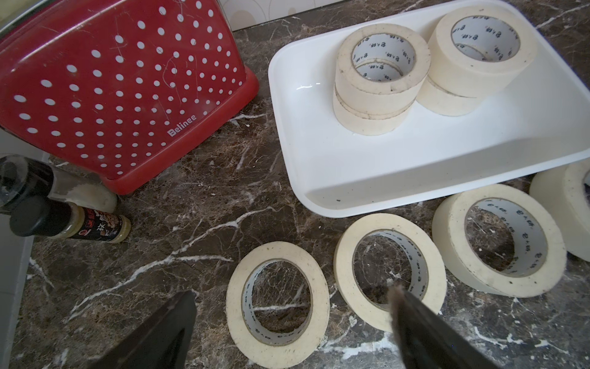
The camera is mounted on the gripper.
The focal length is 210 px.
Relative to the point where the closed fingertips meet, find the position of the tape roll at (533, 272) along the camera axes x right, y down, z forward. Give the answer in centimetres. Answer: (25.0, 3.5, 11.9)
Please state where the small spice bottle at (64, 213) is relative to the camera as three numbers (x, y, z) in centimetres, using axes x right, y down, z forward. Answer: (-25.5, 3.0, 23.0)
